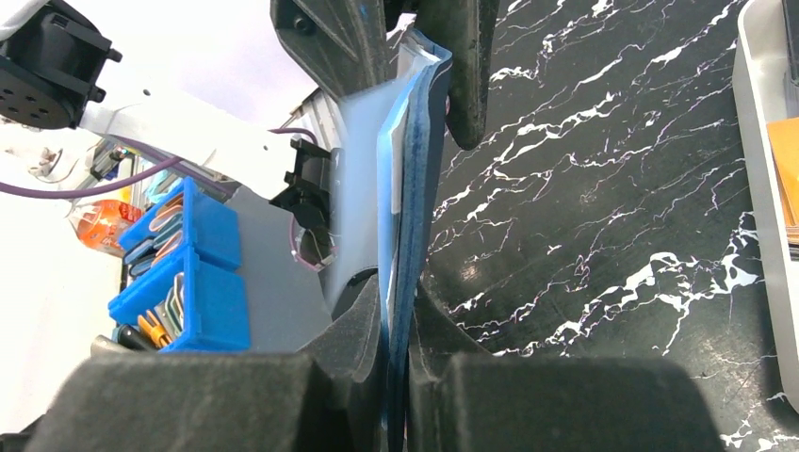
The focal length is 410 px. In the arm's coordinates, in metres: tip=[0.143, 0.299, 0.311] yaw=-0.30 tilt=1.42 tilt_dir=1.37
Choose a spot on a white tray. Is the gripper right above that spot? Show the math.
White tray: at (761, 51)
Spot straight below the gripper: (561, 385)
Error right in the image: about 0.230 m
Error up in the image: about 0.249 m
Image right, in the arm's axes = (cos(yaw), sin(yaw)) = (cos(-0.30), sin(-0.30)) = (0.955, -0.296)
Image up, in the arm's axes = (-sin(yaw), cos(yaw)) = (0.296, 0.955)
Move = error right * image right + error up * image up = 0.230 * (0.955, -0.296) + 0.249 * (0.296, 0.955) = (0.293, 0.170) m
Goal = tip + move = (0.143, 0.299) + (0.293, 0.170) = (0.436, 0.469) m
Length of the move = sqrt(0.293^2 + 0.170^2) = 0.339 m
Lined up (within 0.02 m)? 0.339 >= 0.02, so no
